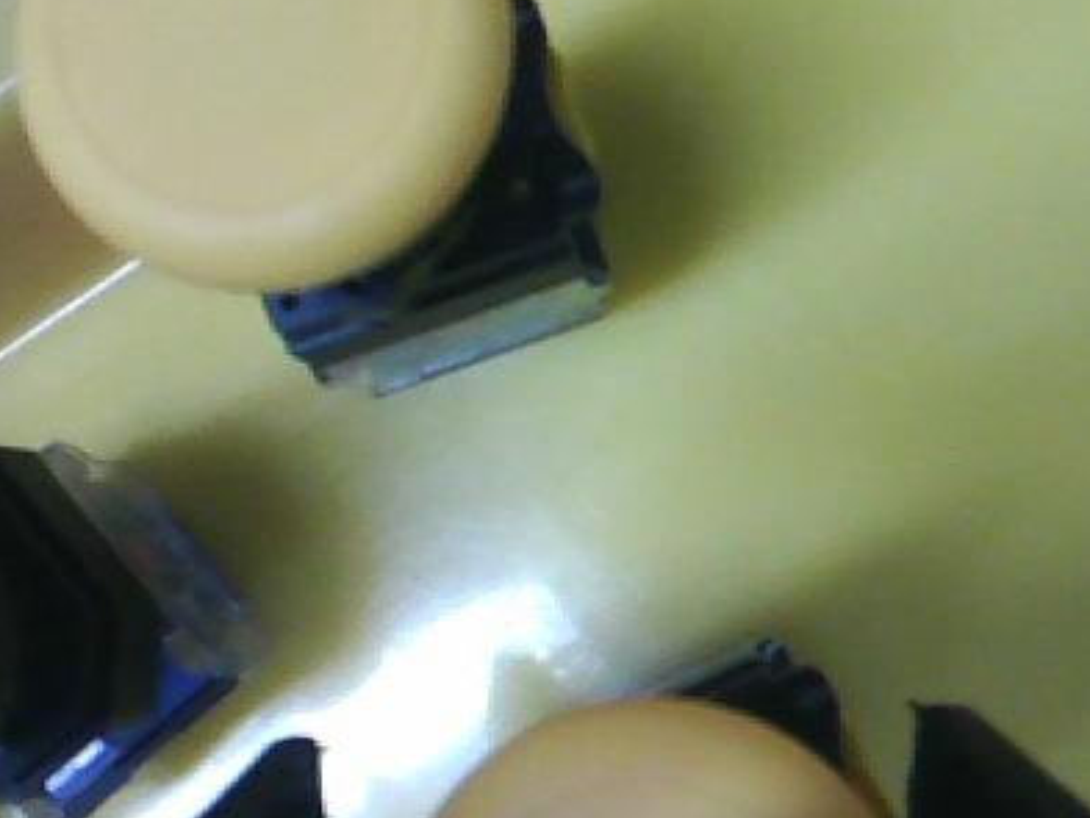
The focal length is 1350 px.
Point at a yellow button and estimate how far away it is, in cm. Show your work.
Pixel: (267, 18)
Edges: (18, 56), (508, 56)
Span in the image = 508 - 18 = 490 px
Physical span ~ 3.9 cm
Distance = focal length * physical span / span in the image = 1350 * 3.9 / 490 = 10.7 cm
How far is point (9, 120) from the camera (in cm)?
16.2
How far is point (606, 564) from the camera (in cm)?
17.6
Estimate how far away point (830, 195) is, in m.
0.179
